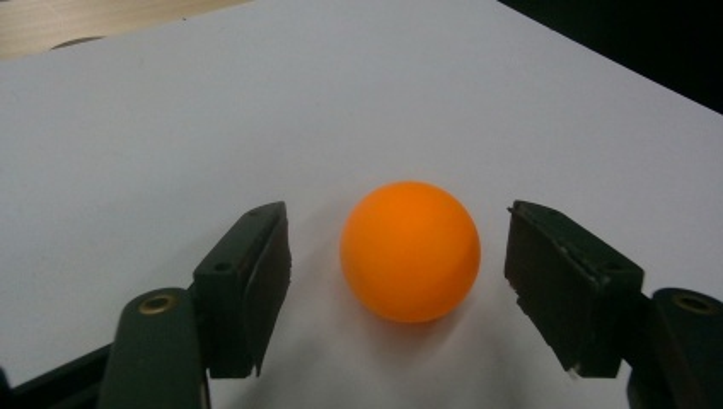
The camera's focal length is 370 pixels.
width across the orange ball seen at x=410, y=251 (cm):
3.7
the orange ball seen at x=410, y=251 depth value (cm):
9.2
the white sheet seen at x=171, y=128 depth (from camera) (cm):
15.2
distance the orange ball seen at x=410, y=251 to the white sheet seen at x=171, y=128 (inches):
4.6
